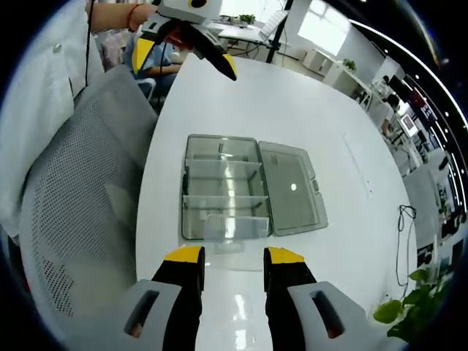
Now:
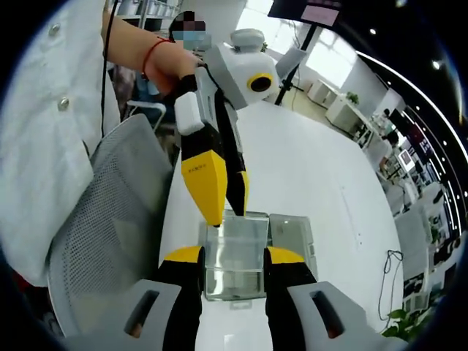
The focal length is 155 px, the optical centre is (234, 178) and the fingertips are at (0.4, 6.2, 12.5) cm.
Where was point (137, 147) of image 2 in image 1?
[119, 93]
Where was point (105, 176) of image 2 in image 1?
[87, 118]
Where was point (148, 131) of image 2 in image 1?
[129, 81]
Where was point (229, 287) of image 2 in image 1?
[219, 229]
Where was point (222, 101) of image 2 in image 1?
[189, 24]
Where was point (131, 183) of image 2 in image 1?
[113, 127]
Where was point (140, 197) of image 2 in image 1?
[122, 143]
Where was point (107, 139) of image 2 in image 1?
[90, 85]
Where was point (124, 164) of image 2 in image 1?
[107, 110]
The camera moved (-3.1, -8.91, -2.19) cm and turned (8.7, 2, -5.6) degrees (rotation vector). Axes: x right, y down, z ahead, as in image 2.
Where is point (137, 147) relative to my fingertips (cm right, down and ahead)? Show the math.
Match in image 1: (119, 93)
Lens distortion: too large to triangulate
Estimated depth: about 22.7 cm
Right of the camera: about -16.8 cm
Down from the camera: about -5.5 cm
From the fingertips = (right, down, depth) - fingertips = (-16.8, -5.5, 22.7) - (0.4, 6.2, 12.5) = (-17.2, -11.7, 10.2) cm
Would closing now pinch that exact spot? no
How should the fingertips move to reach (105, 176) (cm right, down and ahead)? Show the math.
Match in image 1: (87, 118)
Lens distortion: too large to triangulate
Estimated depth: about 16.7 cm
Right of the camera: about -18.7 cm
Down from the camera: about -0.3 cm
From the fingertips = (right, down, depth) - fingertips = (-18.7, -0.3, 16.7) - (0.4, 6.2, 12.5) = (-19.1, -6.5, 4.2) cm
Would closing now pinch that exact spot? no
